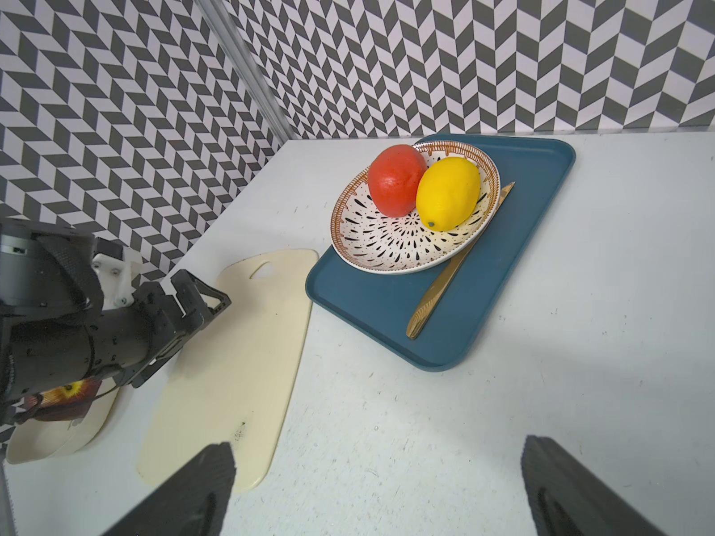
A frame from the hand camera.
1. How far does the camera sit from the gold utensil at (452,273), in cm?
31.0 centimetres
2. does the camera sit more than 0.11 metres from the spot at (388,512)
yes
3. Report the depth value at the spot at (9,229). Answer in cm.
19.7 centimetres
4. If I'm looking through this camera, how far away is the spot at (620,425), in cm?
21.4 centimetres
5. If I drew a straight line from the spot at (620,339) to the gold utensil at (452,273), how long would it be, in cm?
13.3 centimetres
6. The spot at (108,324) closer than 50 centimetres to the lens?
yes
